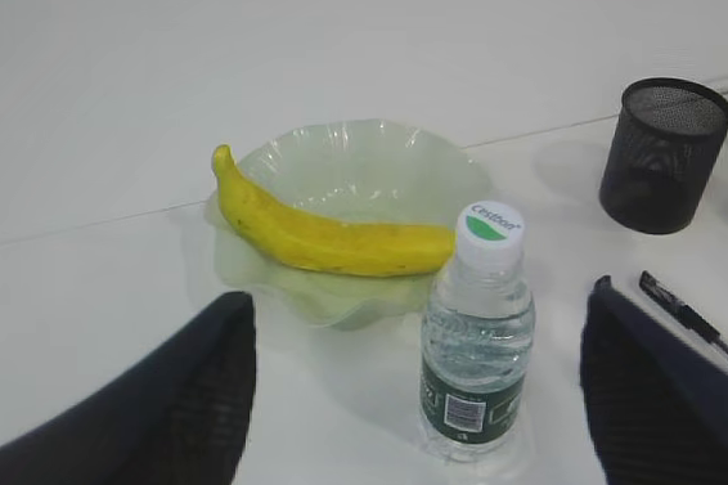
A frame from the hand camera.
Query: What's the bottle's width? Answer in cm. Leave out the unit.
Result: 5.7
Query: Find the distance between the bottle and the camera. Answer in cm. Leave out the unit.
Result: 31.0
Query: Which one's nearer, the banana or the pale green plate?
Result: banana
